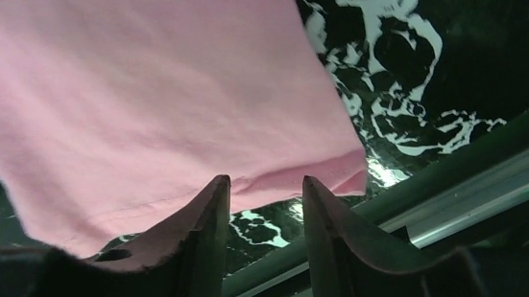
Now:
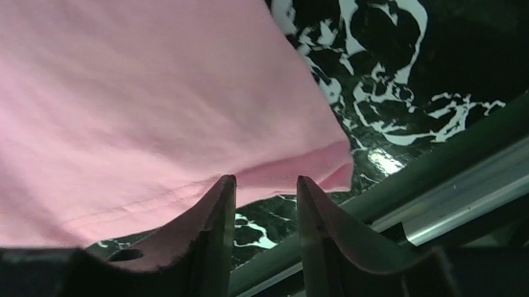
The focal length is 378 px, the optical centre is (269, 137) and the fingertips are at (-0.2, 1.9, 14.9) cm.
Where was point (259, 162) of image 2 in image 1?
[281, 166]
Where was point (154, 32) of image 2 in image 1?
[198, 46]
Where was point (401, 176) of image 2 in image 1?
[407, 184]
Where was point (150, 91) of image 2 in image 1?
[188, 98]
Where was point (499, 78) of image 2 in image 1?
[502, 98]
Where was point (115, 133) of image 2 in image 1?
[151, 135]
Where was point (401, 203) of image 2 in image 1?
[406, 208]
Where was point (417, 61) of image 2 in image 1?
[430, 82]
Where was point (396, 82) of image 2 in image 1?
[410, 99]
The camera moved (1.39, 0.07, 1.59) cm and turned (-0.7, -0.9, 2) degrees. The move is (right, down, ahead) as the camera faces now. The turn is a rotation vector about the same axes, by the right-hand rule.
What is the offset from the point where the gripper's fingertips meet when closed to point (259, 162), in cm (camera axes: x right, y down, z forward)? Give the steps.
Match in image 1: (281, 166)
Lens distortion: small
With the camera's turn undone = (281, 166) rotated by (0.7, 0.9, -2) degrees = (288, 161)
Shift in x = 288 - 259 = 29 px
Pixels from centre = 288 - 269 = 19 px
Depth = (focal length * move right - pixels from centre * move ahead) / shift = (378 * 1.39 - 19 * 1.59) / 29 = (525.42 - 30.21) / 29 = 495.21 / 29 = 17.1 cm
Right of the camera = (x - centre x) * depth / focal length = (259 - 269) * 17.1 / 378 = -0.5 cm
Down from the camera = (y - centre y) * depth / focal length = (162 - 137) * 17.1 / 378 = 1.1 cm
Offset = (right, down, depth) - fingertips = (-0.5, 1.1, 17.1) - (-0.2, 1.9, 14.9) = (-0.3, -0.8, 2.2) cm
Between the fingers? no
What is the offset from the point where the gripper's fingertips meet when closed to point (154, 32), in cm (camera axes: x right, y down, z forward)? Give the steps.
Match in image 1: (198, 46)
Lens distortion: small
With the camera's turn undone = (198, 46) rotated by (0.7, 0.9, -2) degrees = (201, 44)
Shift in x = 201 - 154 = 47 px
Pixels from centre = 201 - 269 = -68 px
Depth = (focal length * move right - pixels from centre * move ahead) / shift = (378 * 1.39 - (-68) * 1.59) / 47 = (525.42 - (-108.12)) / 47 = 633.54 / 47 = 13.5 cm
Right of the camera = (x - centre x) * depth / focal length = (154 - 269) * 13.5 / 378 = -4.1 cm
Down from the camera = (y - centre y) * depth / focal length = (32 - 137) * 13.5 / 378 = -3.8 cm
Offset = (right, down, depth) - fingertips = (-4.1, -3.8, 13.5) - (-0.2, 1.9, 14.9) = (-3.9, -5.7, -1.4) cm
Between the fingers? no
